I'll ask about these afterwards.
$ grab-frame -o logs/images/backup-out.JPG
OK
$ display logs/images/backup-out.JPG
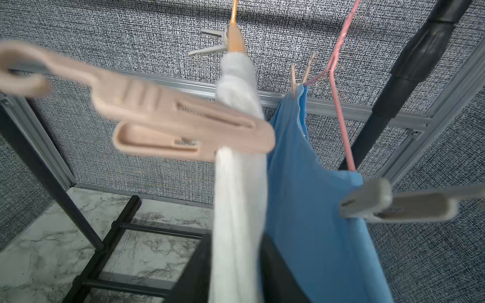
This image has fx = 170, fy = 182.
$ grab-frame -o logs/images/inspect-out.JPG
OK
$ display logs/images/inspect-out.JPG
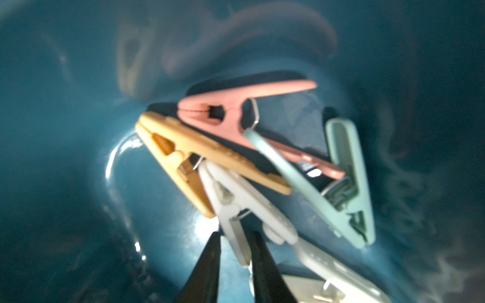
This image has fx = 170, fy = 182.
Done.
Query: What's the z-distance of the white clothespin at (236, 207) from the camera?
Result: about 7.8cm
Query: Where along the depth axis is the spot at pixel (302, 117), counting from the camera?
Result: about 7.9cm
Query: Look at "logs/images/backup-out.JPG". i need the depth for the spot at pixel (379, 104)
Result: about 21.1cm
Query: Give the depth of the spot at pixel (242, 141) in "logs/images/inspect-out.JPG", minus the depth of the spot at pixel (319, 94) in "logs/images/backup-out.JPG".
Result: -37.6cm
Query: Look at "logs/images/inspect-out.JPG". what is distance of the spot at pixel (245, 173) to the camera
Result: about 7.3cm
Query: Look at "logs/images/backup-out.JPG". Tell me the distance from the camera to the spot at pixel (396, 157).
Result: about 50.0cm
